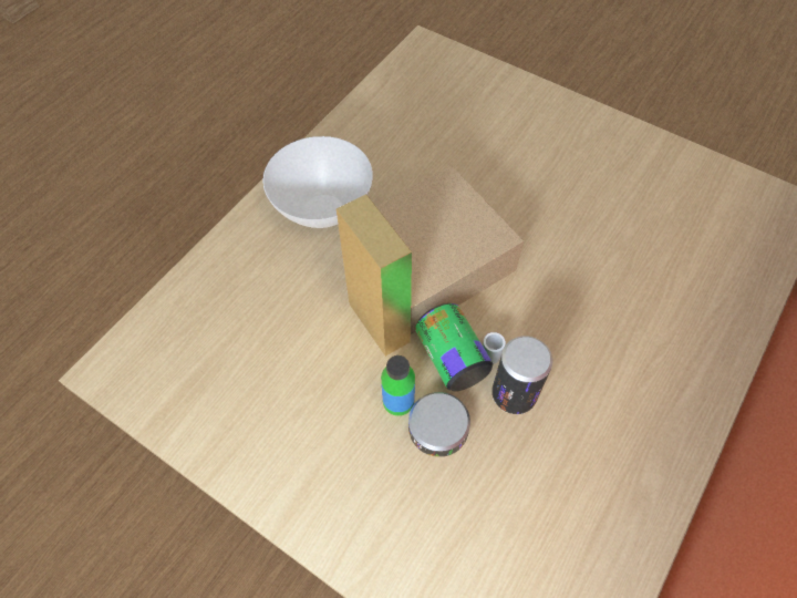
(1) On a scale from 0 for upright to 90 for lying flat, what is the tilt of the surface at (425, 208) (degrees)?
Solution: 90
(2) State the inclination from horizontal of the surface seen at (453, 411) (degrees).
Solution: 0
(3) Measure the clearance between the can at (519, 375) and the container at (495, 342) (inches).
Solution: 0.8
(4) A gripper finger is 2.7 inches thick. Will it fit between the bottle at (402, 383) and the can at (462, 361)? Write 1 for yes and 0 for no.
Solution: 0
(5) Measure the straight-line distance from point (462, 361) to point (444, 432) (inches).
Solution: 3.9
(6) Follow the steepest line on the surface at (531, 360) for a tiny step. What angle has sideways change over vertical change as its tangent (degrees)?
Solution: 90
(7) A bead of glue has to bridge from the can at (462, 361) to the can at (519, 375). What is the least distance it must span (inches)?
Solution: 0.3
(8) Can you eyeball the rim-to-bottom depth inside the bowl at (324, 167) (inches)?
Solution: 3.4
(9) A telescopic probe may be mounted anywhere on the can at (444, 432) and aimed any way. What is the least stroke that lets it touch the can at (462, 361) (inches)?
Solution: 0.3
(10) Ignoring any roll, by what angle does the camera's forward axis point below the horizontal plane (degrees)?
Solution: 59
